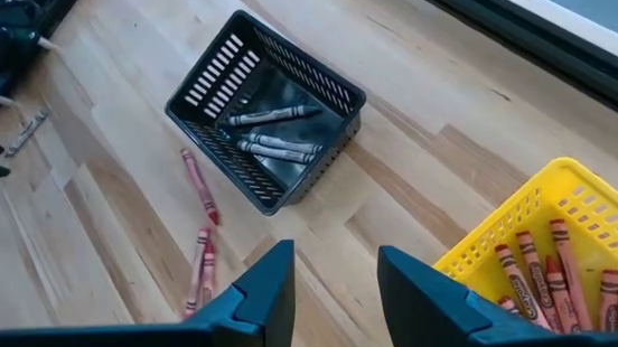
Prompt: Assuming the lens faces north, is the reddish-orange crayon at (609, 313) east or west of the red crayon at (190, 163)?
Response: East

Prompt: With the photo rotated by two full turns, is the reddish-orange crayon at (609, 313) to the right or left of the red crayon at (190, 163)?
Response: Right

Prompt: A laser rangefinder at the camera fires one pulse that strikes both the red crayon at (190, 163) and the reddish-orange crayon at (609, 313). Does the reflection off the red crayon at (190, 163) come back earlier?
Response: No

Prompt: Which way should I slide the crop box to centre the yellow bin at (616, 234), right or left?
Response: Right

